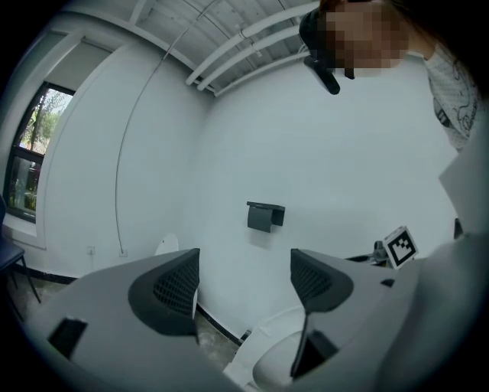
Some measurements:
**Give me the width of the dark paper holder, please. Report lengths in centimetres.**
It measures about 13 centimetres.

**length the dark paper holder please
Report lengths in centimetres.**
It measures roughly 18 centimetres.

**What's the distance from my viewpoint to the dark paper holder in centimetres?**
Maybe 53 centimetres.

